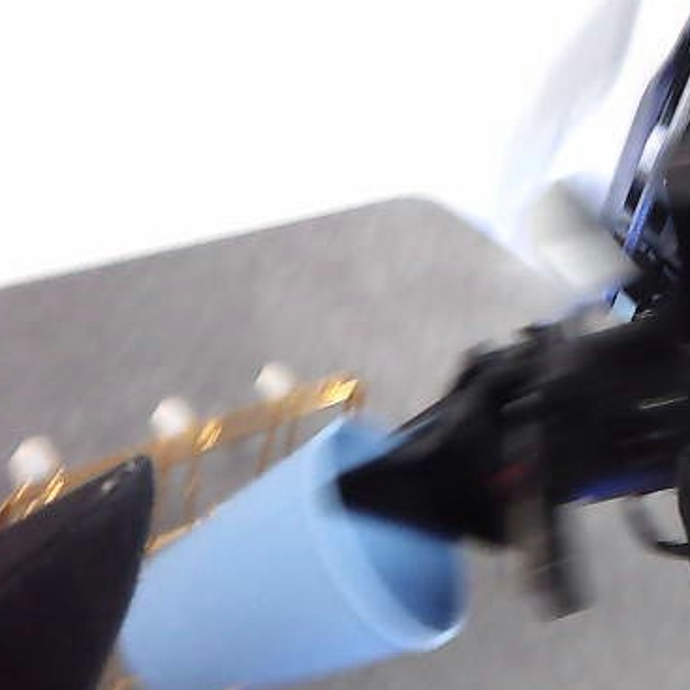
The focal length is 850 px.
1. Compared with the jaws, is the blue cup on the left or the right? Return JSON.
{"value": "left"}
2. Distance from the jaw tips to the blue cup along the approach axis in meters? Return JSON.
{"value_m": 0.125}
